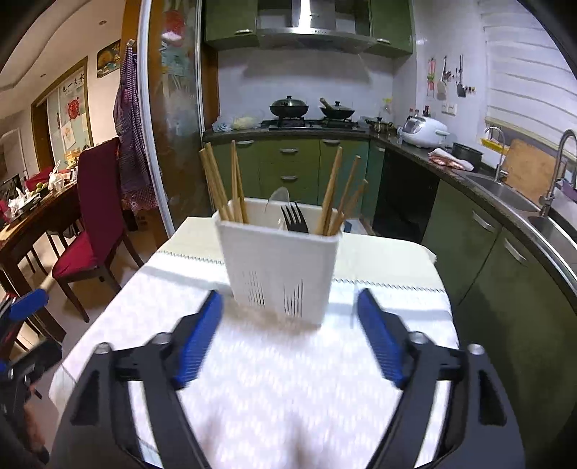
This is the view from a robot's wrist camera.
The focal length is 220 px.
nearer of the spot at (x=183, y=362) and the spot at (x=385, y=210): the spot at (x=183, y=362)
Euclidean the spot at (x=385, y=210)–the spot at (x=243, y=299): 1.369 m
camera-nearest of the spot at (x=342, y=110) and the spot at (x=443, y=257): the spot at (x=443, y=257)
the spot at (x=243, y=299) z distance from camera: 0.306 m
